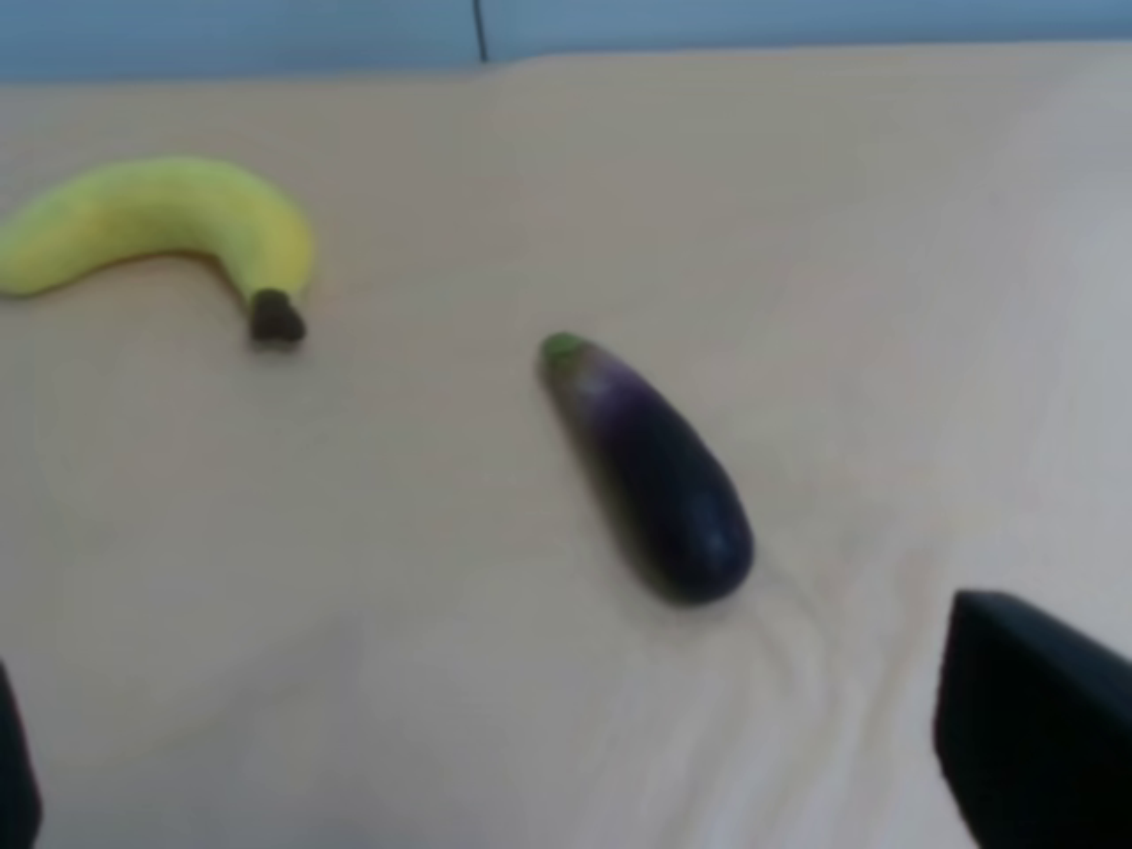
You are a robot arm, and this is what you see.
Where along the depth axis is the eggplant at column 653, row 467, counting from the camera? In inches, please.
17.9 in
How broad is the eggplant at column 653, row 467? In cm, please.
5.5 cm
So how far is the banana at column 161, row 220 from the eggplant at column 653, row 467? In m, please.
0.313 m
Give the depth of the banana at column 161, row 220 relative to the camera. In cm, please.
58.4 cm
